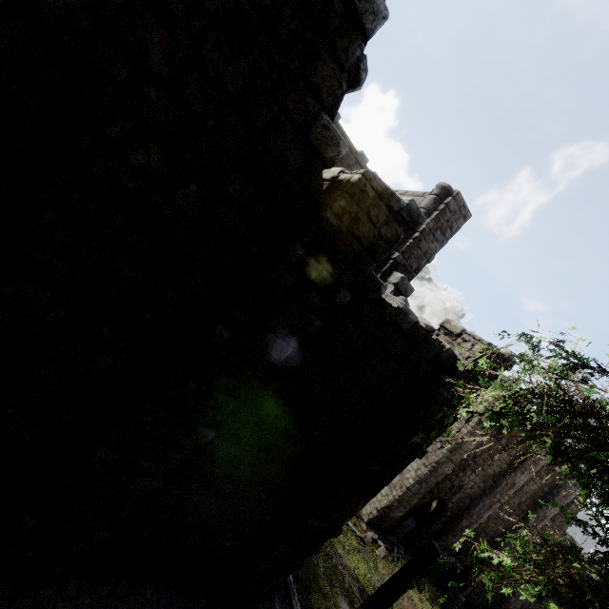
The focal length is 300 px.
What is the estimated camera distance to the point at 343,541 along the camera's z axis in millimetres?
14945

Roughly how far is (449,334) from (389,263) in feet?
13.3

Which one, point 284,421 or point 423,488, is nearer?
point 284,421

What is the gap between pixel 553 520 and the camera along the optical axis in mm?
21469

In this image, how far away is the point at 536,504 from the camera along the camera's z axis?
20.8 m

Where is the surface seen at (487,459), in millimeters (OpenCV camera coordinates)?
(11514, 9720, 19141)

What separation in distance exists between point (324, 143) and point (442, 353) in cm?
521

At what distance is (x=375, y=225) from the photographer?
4.76 meters

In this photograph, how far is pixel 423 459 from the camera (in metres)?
18.7

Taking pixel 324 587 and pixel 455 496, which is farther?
pixel 455 496

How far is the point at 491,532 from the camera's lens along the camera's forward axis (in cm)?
2062

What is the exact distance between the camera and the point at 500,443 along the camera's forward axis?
19.0m

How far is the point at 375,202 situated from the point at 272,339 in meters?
2.67

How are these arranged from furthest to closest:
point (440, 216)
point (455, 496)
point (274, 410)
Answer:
1. point (455, 496)
2. point (440, 216)
3. point (274, 410)

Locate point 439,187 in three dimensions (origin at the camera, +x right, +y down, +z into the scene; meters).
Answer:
(4.91, -4.25, 11.09)

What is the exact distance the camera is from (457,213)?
1110 centimetres

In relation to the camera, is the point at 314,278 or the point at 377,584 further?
the point at 377,584

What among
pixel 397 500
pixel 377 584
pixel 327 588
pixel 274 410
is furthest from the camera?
pixel 397 500

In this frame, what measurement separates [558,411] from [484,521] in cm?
2331

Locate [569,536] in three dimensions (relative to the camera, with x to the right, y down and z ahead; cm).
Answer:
(2000, 1749, 2298)

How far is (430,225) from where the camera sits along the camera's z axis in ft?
35.7

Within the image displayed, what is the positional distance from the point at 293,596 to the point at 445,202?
13507mm

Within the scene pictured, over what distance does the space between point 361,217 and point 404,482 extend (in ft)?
62.9
